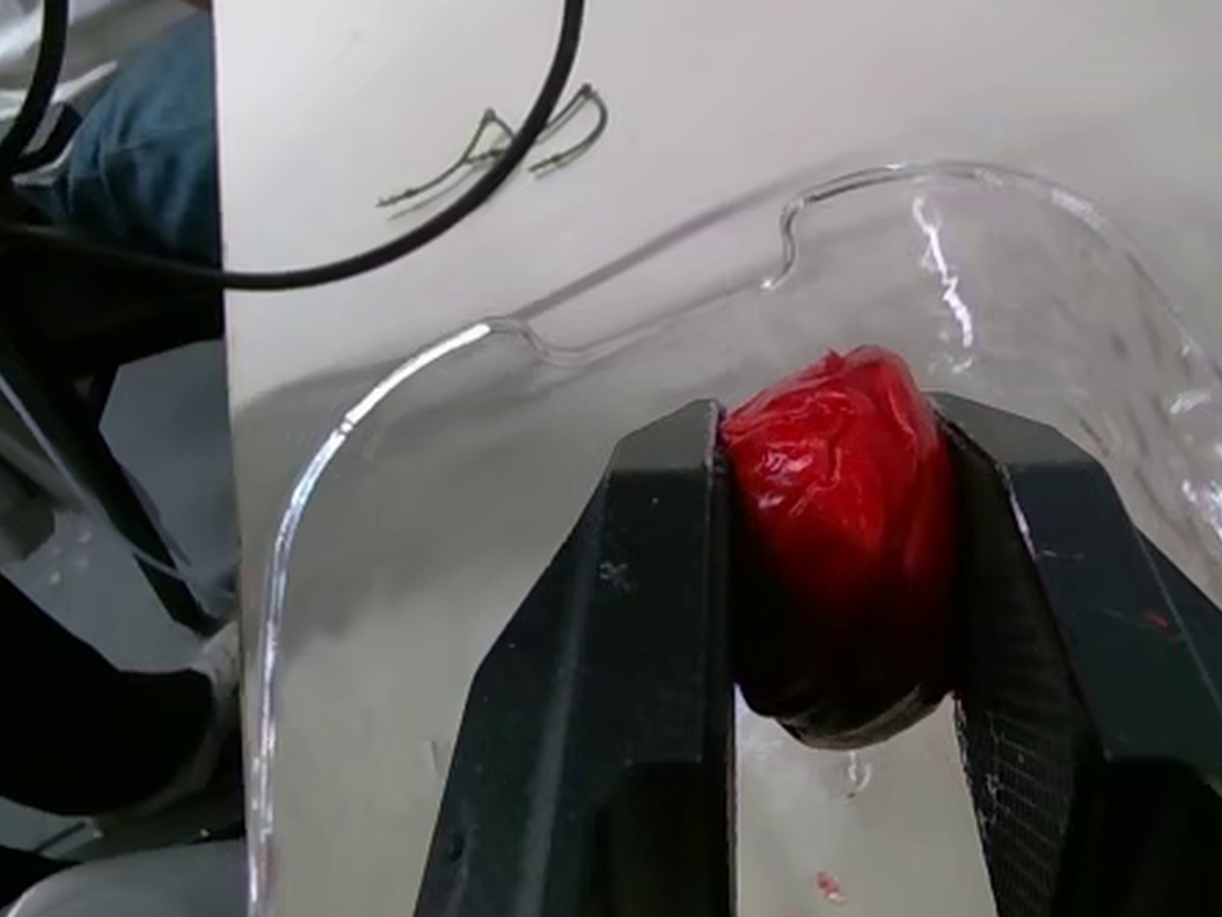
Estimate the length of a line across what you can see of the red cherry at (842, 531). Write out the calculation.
True size ≈ 3.1 cm
Opposite edges: (834, 355), (853, 748)
Apparent size = √((853 − 834)² + (748 − 355)²) = 393 px
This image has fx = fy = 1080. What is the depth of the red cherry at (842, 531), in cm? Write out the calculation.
Depth = focal length × true size / apparent size = 1080 × 3.1 / 393 = 8.5 cm
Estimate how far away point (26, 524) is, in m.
1.04
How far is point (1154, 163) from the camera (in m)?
0.29
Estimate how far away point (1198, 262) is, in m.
0.26
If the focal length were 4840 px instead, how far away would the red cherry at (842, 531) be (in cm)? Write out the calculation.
Depth = focal length × true size / apparent size = 4840 × 3.1 / 393 = 38.2 cm
